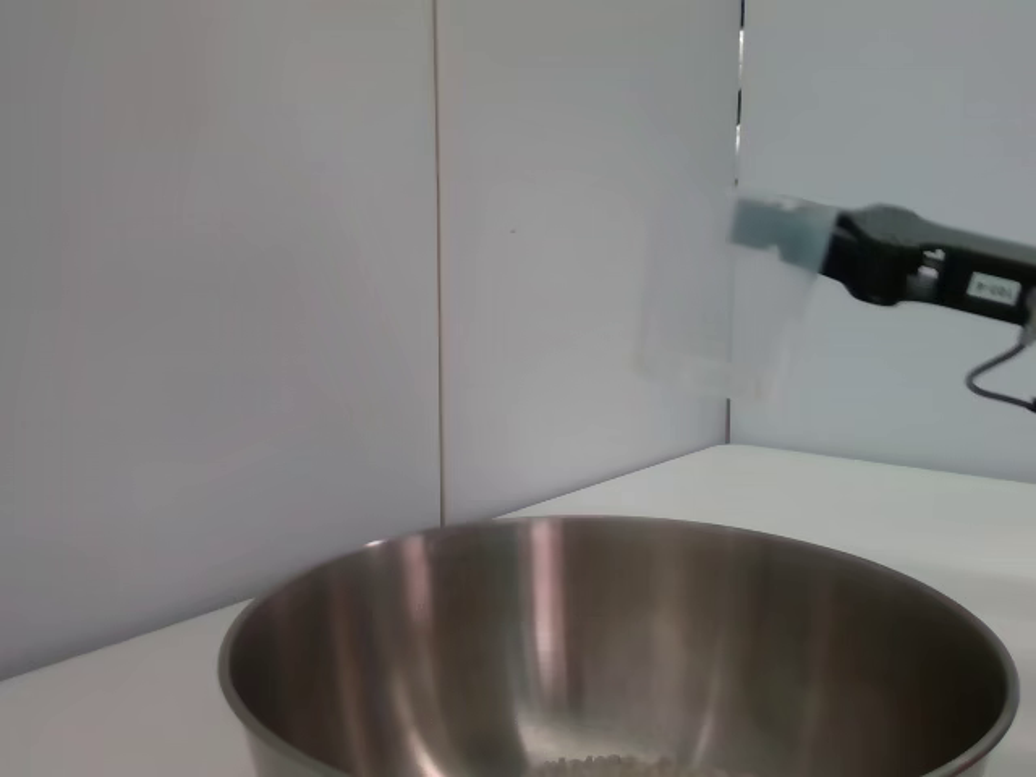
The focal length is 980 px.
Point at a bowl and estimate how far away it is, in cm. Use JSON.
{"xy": [648, 633], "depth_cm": 36.7}
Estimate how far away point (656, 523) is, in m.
0.370
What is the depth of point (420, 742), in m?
0.337
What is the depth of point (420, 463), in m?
0.658
